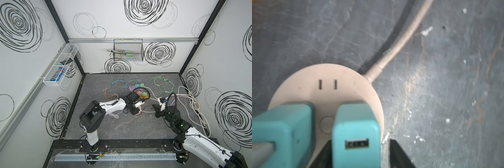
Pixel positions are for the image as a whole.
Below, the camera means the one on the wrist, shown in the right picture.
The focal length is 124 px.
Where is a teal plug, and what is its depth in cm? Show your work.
Position in the image: (355, 127)
Opposite edges: (331, 143), (380, 143)
Size in pixels = 380 - 331 = 49 px
True size ≈ 2.5 cm
Depth = focal length × true size / size in pixels = 124 × 2.5 / 49 = 6.3 cm
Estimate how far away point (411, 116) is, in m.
0.14
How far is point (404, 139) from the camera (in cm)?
14.4
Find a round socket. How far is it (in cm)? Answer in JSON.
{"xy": [328, 77], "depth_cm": 10.2}
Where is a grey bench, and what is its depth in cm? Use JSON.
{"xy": [464, 77], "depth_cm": 15.1}
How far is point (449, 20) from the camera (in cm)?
14.8
